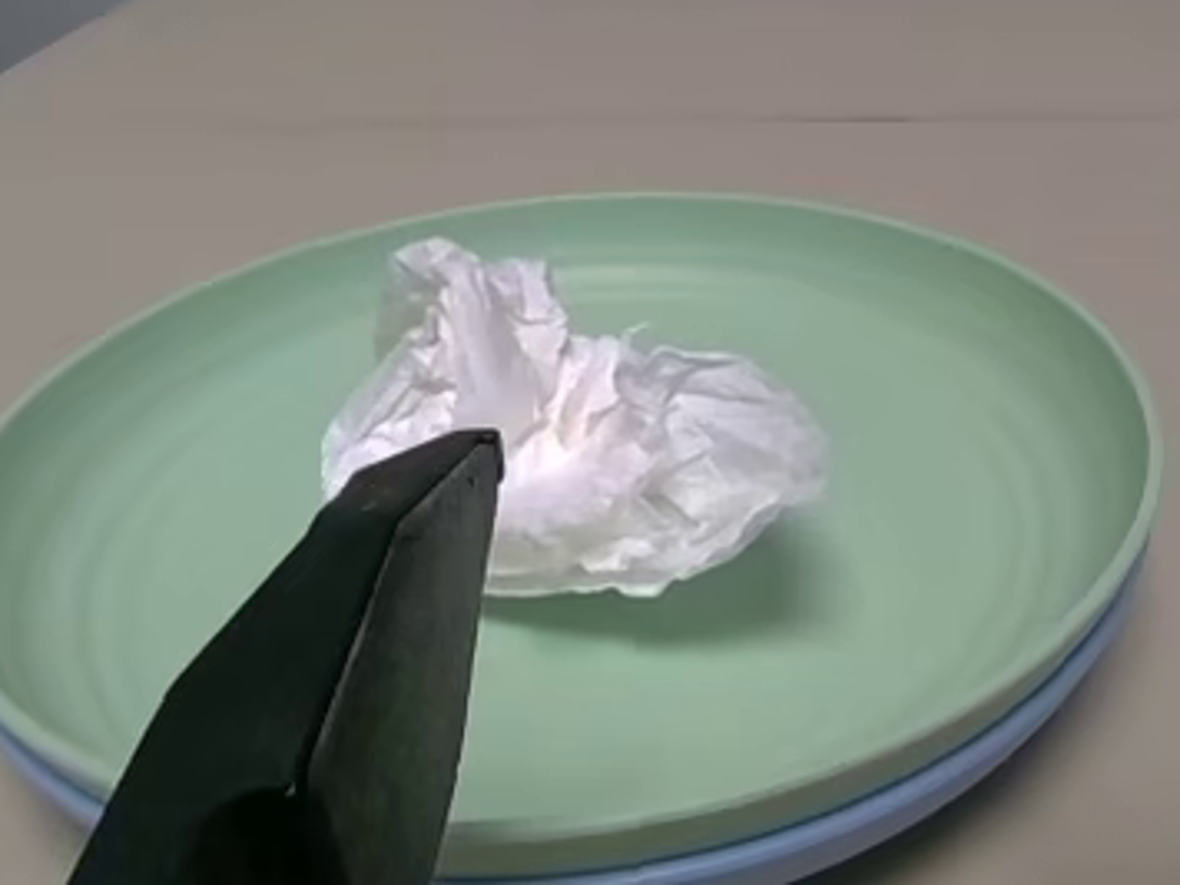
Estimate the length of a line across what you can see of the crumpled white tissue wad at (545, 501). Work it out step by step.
Real span ≈ 4.4 cm
Edge pixels: (502, 594), (624, 336)
Span in pixels = sqrt((624 - 502)^2 + (594 - 336)^2) = 285 px
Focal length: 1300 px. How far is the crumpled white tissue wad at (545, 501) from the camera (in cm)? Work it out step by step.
Distance from the camera = focal length * real span / span in pixels = 1300 * 4.4 / 285 = 20.1 cm
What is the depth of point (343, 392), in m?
0.25
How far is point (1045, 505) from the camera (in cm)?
20.6
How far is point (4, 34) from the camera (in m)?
1.42
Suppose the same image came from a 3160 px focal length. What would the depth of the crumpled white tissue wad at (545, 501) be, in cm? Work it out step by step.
Distance from the camera = focal length * real span / span in pixels = 3160 * 4.4 / 285 = 48.8 cm
